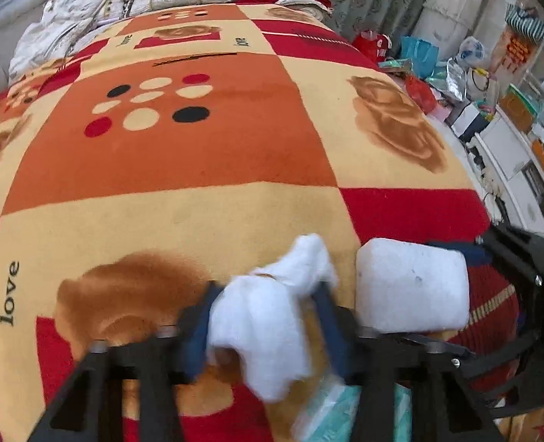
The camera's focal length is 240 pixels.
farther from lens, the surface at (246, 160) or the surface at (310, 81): The surface at (310, 81)
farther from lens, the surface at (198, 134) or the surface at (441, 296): The surface at (198, 134)
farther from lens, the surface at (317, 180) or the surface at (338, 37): The surface at (338, 37)
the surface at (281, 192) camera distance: 6.6 inches
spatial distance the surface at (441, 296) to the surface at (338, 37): 23.0 inches
